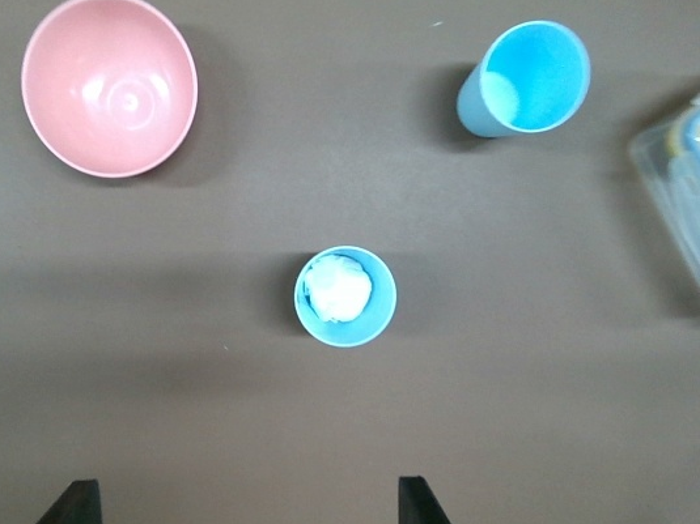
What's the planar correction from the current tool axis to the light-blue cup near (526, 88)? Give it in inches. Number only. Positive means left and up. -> -8.5, 8.1
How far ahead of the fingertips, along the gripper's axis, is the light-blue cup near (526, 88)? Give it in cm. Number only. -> 27.8
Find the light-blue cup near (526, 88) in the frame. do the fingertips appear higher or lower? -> lower
